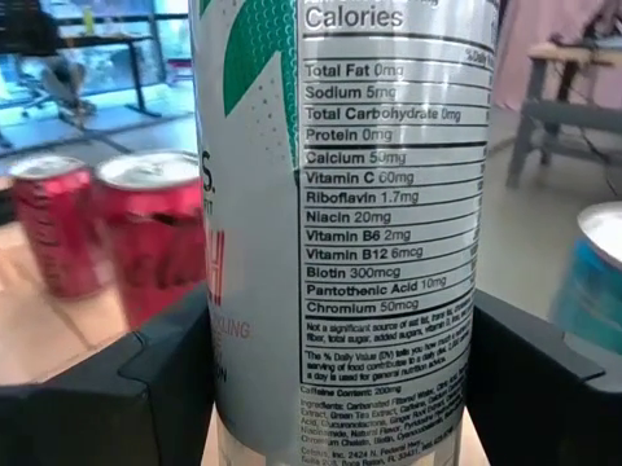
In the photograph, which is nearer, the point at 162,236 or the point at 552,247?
the point at 162,236

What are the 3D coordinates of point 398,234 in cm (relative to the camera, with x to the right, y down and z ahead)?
(1.4, 0.0, 6.7)

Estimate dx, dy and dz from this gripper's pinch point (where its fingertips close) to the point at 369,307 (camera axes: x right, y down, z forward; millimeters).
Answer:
(1, -6, -41)

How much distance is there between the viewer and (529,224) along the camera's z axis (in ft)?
7.22

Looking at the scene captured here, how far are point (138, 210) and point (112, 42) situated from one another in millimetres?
3985

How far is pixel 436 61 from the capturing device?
6.4 centimetres

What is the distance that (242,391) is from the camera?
3.03 inches

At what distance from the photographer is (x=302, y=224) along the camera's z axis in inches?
2.60

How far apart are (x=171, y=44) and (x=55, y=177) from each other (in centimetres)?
399.7

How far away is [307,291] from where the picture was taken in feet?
0.23

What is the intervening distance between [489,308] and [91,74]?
13.482ft

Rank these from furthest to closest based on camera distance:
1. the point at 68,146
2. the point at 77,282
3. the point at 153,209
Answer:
the point at 68,146 → the point at 77,282 → the point at 153,209

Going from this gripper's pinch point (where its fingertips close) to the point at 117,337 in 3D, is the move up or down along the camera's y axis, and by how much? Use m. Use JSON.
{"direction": "down", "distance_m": 0.071}

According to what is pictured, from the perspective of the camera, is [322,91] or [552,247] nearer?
[322,91]

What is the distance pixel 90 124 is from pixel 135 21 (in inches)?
38.29

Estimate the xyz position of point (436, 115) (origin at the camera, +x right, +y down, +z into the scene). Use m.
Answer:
(0.019, -0.018, 0.065)

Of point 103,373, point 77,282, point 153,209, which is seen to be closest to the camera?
point 103,373

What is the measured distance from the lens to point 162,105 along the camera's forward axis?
3.96 metres

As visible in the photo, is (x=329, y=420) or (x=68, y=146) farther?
(x=68, y=146)

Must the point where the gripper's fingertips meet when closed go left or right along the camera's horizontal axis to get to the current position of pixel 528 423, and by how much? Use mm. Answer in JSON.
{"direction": "right", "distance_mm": 28}

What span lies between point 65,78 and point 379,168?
4085mm

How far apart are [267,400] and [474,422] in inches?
1.81

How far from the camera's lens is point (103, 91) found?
3.58 m

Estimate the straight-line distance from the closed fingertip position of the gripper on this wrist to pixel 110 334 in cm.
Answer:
31.5

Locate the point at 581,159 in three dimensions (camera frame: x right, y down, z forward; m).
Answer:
(1.895, -0.513, 2.943)

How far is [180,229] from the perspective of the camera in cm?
19.9

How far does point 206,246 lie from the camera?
79 mm
